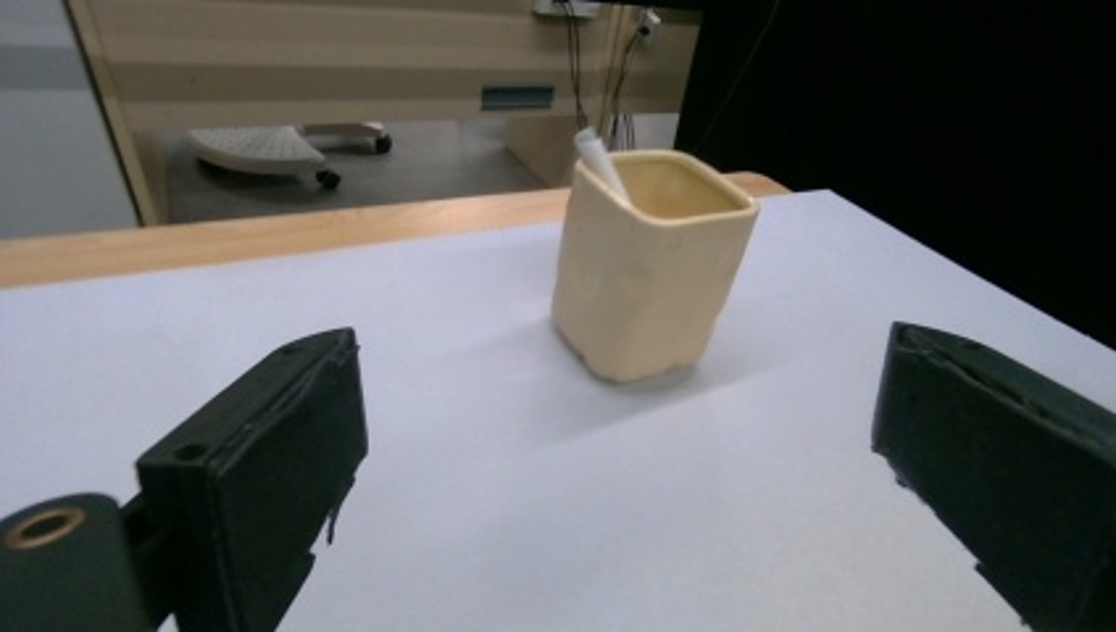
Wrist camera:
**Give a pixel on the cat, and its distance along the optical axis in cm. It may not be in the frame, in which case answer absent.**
absent

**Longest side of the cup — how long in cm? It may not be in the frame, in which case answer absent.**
~13.7 centimetres

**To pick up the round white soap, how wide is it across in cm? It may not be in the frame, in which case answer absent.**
absent

